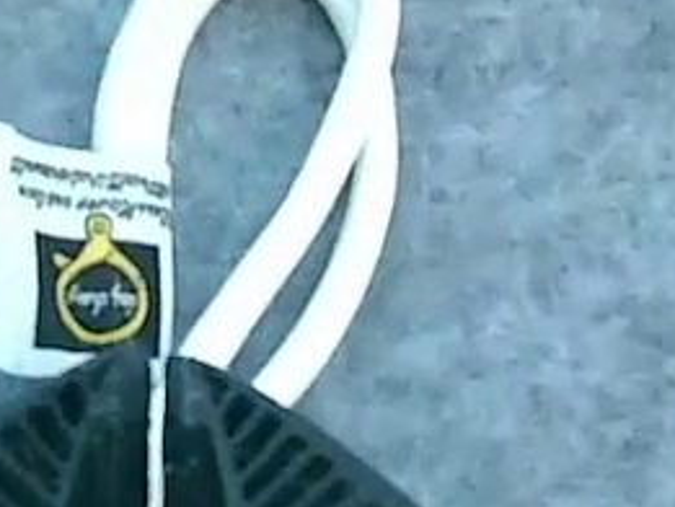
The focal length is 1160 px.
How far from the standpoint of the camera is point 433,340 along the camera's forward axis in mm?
155

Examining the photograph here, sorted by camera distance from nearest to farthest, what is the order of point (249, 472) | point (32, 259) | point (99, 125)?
1. point (249, 472)
2. point (32, 259)
3. point (99, 125)

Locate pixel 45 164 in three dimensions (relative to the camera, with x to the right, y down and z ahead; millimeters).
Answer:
(-34, -10, 133)

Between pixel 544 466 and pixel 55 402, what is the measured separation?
0.219 ft

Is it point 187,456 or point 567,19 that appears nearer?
point 187,456

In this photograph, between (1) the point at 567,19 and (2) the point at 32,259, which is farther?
(1) the point at 567,19

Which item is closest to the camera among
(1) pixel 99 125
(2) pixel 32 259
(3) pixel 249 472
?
(3) pixel 249 472

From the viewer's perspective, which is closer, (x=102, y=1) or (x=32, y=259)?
(x=32, y=259)

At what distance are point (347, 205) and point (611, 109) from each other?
0.04m

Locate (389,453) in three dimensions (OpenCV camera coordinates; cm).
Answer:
(0.6, 2.5, 15.1)

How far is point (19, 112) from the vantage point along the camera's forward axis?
15.5 centimetres

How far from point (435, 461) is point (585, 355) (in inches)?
0.95

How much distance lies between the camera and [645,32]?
0.17 meters

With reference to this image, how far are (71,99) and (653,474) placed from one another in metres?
0.09

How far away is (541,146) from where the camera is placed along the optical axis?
16.1 cm

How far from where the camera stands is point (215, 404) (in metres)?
0.12

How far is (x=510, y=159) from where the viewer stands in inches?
6.32

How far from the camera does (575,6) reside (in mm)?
166

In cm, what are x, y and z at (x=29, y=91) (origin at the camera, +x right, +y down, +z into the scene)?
(-4.2, -2.2, 15.6)

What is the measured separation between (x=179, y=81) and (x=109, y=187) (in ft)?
0.09

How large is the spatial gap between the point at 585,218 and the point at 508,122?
0.02 meters

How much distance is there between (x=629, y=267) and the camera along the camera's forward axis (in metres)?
0.16

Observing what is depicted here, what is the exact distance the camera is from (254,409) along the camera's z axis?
0.12 meters
